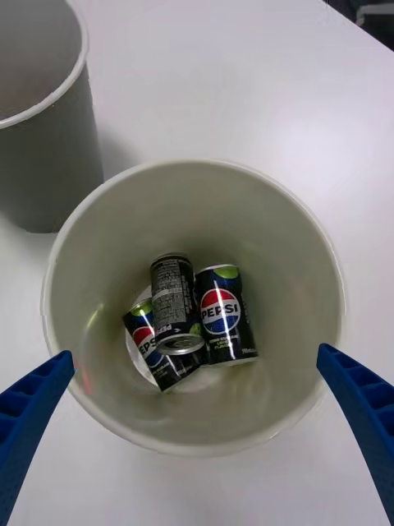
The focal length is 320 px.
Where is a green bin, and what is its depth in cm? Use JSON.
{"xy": [98, 411], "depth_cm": 18.8}
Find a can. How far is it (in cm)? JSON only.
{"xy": [224, 315], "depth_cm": 33.7}
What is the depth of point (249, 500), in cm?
37.1
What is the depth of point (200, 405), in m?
0.305
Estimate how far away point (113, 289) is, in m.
0.343
